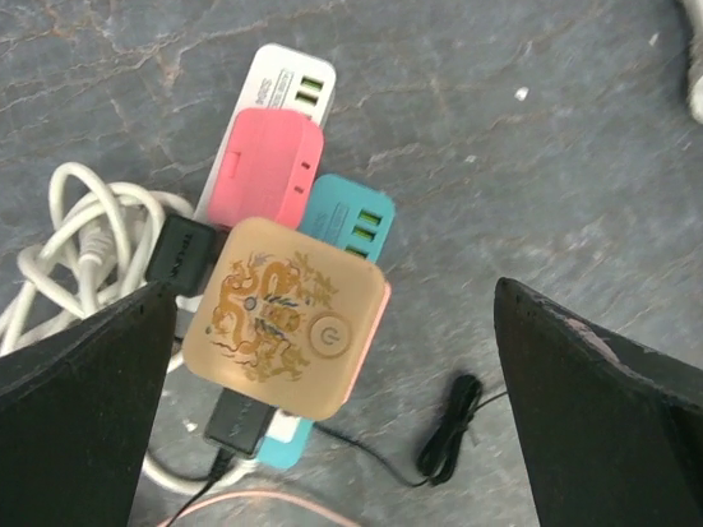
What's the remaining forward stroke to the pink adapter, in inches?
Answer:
5.1
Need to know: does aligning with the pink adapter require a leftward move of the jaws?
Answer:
yes
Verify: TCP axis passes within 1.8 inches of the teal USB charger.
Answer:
no
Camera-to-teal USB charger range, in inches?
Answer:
12.1
